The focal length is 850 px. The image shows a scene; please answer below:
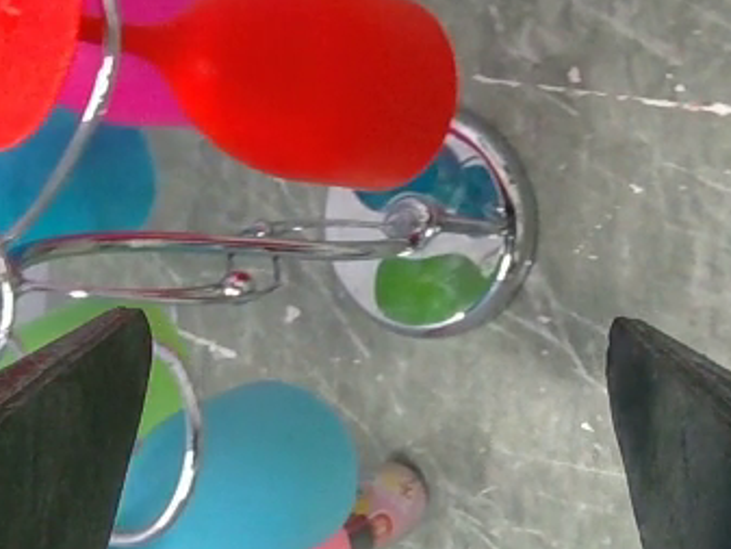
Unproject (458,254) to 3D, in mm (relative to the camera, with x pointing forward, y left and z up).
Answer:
(514, -57, 12)

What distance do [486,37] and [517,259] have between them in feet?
0.446

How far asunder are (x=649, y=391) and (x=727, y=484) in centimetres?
3.0

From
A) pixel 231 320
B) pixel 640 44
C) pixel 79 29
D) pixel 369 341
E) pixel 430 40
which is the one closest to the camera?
pixel 79 29

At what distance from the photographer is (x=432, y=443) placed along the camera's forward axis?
56.2 cm

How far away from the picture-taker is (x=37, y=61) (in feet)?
0.697

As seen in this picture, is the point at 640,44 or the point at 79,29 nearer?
the point at 79,29

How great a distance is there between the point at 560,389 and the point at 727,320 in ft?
0.347

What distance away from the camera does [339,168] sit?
11.87 inches

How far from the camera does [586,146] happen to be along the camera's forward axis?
1.585 ft

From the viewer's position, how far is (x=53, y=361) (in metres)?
0.119

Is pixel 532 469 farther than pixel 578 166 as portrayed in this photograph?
Yes

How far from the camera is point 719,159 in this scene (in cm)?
44.5

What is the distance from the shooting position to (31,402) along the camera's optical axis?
0.344ft

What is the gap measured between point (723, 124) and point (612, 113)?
60 mm

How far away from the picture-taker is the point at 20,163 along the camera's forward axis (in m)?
0.375

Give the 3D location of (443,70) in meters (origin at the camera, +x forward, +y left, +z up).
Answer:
(0.318, -0.030, 0.077)

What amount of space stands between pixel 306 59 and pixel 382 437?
0.360 meters

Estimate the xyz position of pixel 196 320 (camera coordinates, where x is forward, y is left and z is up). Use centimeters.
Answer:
(66.5, 13.1, -3.5)

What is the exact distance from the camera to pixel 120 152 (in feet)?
1.348

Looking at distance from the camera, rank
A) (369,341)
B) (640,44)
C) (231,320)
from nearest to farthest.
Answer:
(640,44) → (369,341) → (231,320)

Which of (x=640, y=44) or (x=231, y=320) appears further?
(x=231, y=320)

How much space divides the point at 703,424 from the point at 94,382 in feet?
0.275
